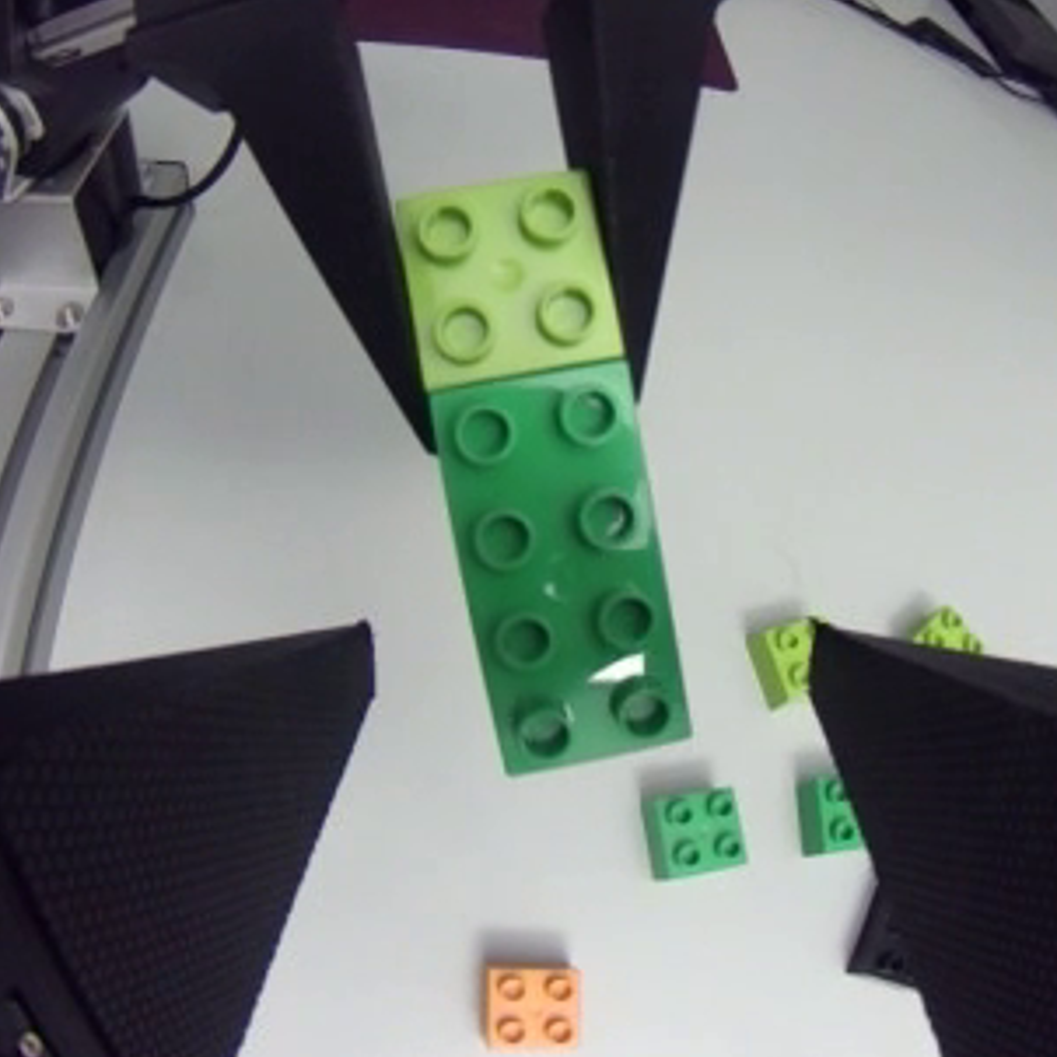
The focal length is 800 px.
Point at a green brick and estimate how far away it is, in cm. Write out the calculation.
Pixel: (547, 565)
Opposite edges: (527, 375), (594, 758)
Span in pixels = sqrt((594 - 527)**2 + (758 - 375)**2) = 389 px
Actual span ~ 6.1 cm
Distance from the camera = focal length * actual span / span in pixels = 800 * 6.1 / 389 = 12.5 cm
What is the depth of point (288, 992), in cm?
21.2
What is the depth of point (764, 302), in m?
0.446
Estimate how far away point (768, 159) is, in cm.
53.0
